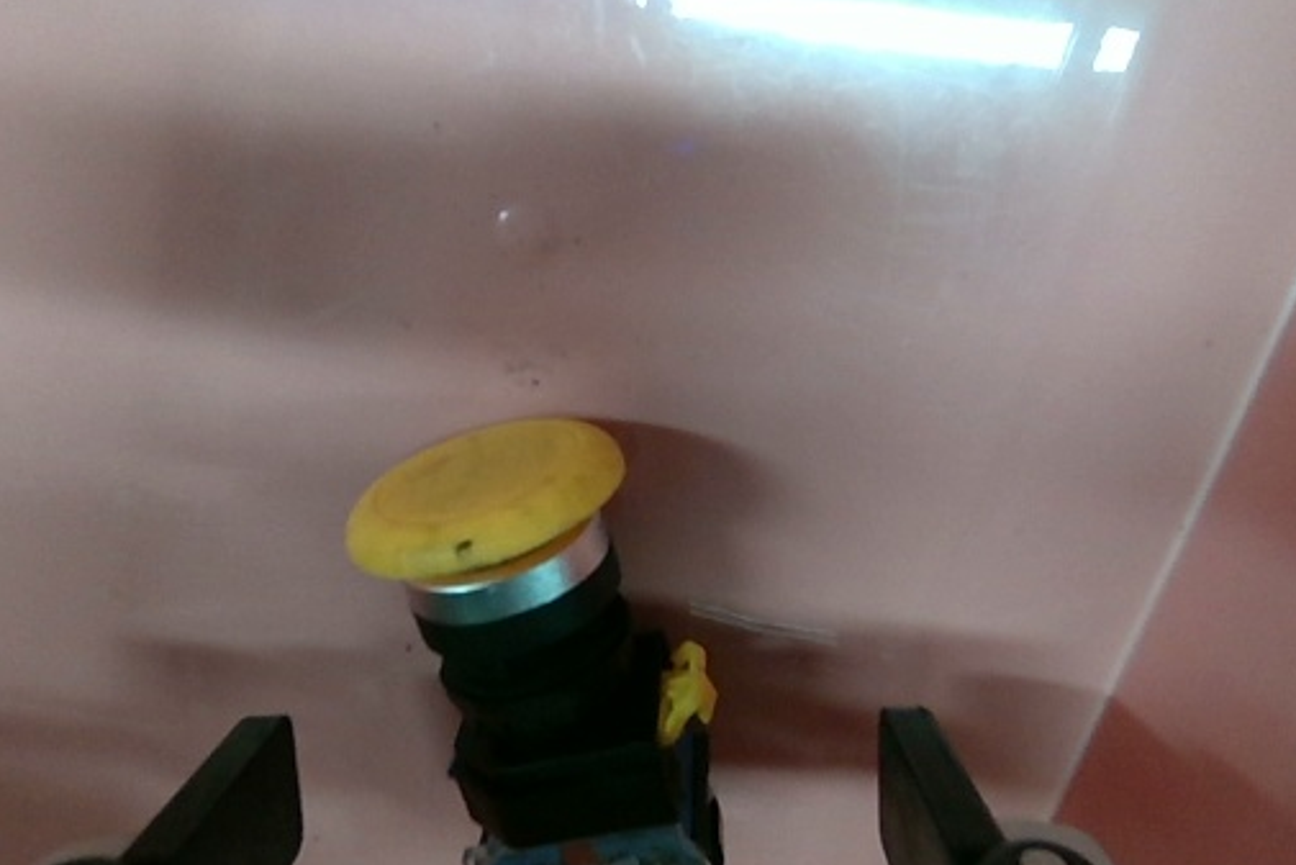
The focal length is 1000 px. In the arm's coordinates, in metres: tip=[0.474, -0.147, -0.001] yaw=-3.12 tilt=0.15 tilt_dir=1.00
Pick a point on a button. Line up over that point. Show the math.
Button: pixel (537, 684)
Going straight down, the gripper lands at: (592, 763)
Offset right in the picture ≈ -0.003 m
Offset up in the picture ≈ 0.028 m
Picture right, in the arm's axes = (cos(yaw), sin(yaw)) = (cos(-3.12), sin(-3.12)) = (-1.000, -0.022)
Picture up, in the arm's axes = (-sin(yaw), cos(yaw)) = (0.022, -1.000)
Move = offset right × picture right + offset up × picture up = -0.003 × (-1.000, -0.022) + 0.028 × (0.022, -1.000) = (0.004, -0.028) m
Goal = tip + move = (0.474, -0.147) + (0.004, -0.028) = (0.478, -0.175) m
Length of the move = √(0.004² + (-0.028)²) = 0.028 m
Lined up to begin with (within 0.02 m)? 0.028 ≥ 0.02, so no
